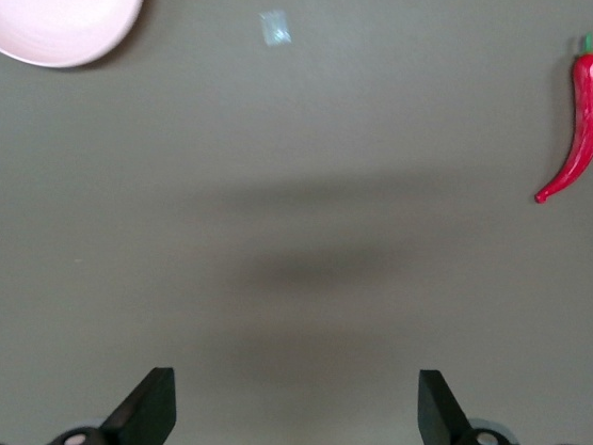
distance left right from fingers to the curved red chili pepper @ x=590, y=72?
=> right 276 millimetres
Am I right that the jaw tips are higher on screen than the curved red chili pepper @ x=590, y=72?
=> no
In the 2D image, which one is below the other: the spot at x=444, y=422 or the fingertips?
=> the spot at x=444, y=422
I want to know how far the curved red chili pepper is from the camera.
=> 409 millimetres
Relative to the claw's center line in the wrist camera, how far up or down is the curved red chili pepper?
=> up 189 millimetres
